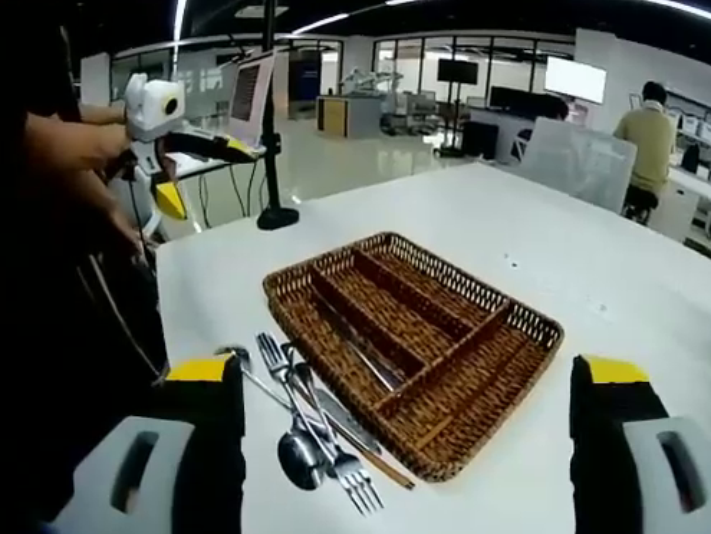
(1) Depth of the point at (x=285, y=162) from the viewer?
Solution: 399.2 cm from the camera.
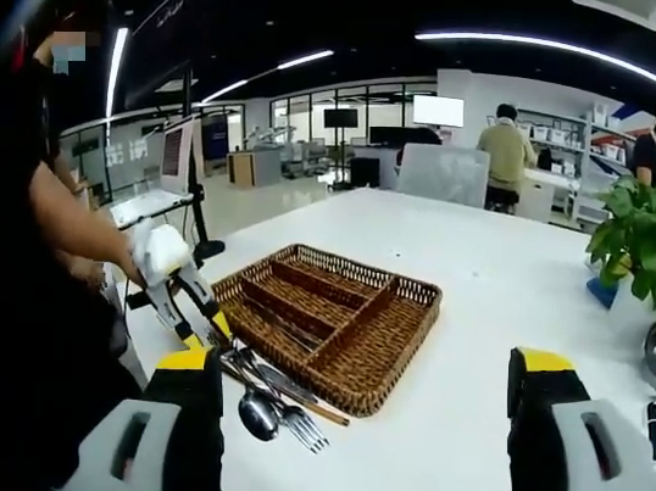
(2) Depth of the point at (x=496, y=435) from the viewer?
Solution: 18.8 cm from the camera.
